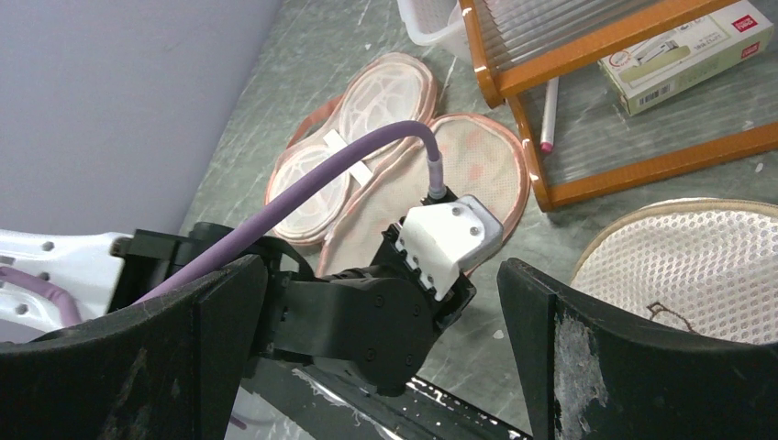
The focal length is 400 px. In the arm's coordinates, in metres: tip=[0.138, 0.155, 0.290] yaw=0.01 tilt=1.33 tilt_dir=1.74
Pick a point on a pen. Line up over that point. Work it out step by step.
Pen: pixel (550, 124)
Spot straight below the gripper: (553, 341)
Error right in the image ≈ 0.034 m
Error up in the image ≈ 0.212 m
Image right, in the arm's axes = (cos(yaw), sin(yaw)) = (cos(0.01), sin(0.01)) = (1.000, 0.010)
Image up, in the arm's axes = (-sin(yaw), cos(yaw)) = (-0.010, 1.000)
Move = error right · image right + error up · image up = 0.034 · (1.000, 0.010) + 0.212 · (-0.010, 1.000) = (0.032, 0.212) m
Goal = tip + move = (0.138, 0.155) + (0.032, 0.212) = (0.170, 0.367) m
Distance to move = √(0.032² + 0.212²) = 0.214 m
Lined up before the move (within 0.02 m)? 0.214 ≥ 0.02, so no
